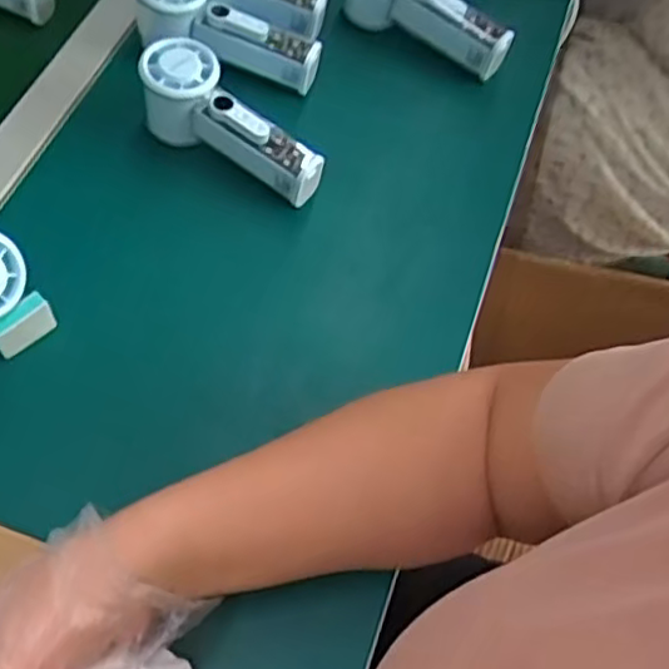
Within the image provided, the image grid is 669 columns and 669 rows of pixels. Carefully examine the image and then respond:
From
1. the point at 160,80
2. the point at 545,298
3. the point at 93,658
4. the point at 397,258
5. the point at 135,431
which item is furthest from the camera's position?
the point at 545,298

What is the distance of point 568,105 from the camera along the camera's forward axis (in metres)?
0.922

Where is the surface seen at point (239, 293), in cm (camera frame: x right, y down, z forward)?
(-8.1, -3.5, 65.3)

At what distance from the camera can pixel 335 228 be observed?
58.8cm

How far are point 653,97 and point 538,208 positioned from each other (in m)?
0.171

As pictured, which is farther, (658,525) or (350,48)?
(350,48)

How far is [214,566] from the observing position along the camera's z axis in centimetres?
36.6

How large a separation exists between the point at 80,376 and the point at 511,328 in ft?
2.103

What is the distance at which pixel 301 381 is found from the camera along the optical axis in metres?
0.665

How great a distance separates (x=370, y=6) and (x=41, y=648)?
1.891 ft

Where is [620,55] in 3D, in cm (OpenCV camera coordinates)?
(32.4, -31.6, 91.9)

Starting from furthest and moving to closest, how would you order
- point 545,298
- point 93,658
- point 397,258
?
1. point 545,298
2. point 397,258
3. point 93,658

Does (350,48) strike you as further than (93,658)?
Yes

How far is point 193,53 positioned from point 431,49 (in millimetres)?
218

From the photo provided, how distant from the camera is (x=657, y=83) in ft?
2.848

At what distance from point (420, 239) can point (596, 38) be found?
0.461 m

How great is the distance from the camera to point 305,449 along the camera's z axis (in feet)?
1.291

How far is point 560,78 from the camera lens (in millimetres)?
886

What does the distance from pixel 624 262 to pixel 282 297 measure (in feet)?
1.883

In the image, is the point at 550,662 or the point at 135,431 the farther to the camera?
the point at 135,431

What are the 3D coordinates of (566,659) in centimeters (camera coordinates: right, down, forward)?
(7.3, 10.2, 24.4)

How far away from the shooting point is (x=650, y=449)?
0.296 metres

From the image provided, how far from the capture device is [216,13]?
1.993 feet
